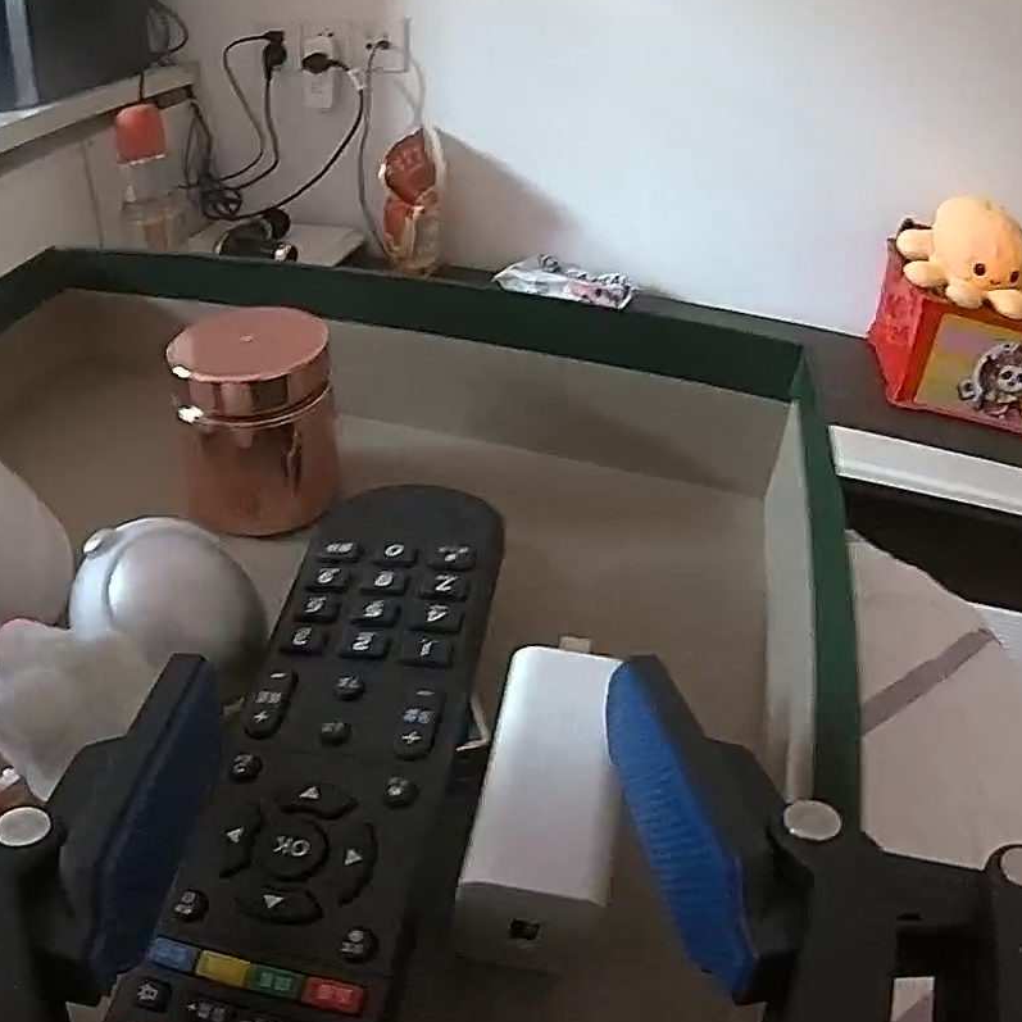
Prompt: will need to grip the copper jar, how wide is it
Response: Something like 42 millimetres.

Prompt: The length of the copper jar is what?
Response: I'd put the copper jar at 65 millimetres.

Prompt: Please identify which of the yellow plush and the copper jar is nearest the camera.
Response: The nearer one is the copper jar.

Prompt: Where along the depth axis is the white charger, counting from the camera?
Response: 110 millimetres.

